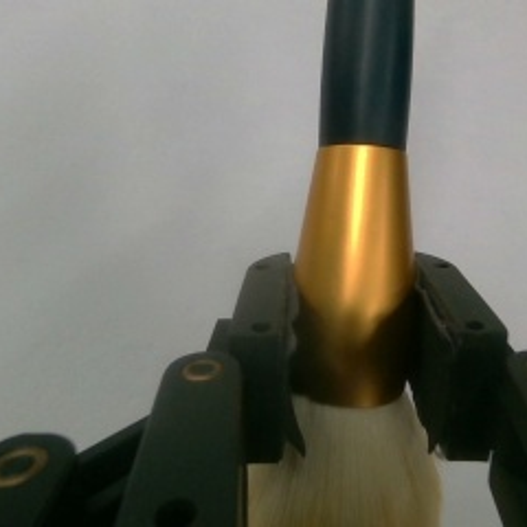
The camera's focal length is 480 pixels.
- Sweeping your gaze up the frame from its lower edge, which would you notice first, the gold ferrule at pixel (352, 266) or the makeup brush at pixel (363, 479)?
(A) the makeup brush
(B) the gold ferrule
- (A)
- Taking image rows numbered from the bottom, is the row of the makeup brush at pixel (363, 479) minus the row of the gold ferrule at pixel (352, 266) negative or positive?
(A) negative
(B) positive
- (A)
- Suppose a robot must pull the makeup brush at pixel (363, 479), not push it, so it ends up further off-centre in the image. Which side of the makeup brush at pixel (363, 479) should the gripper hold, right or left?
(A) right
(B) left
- (A)
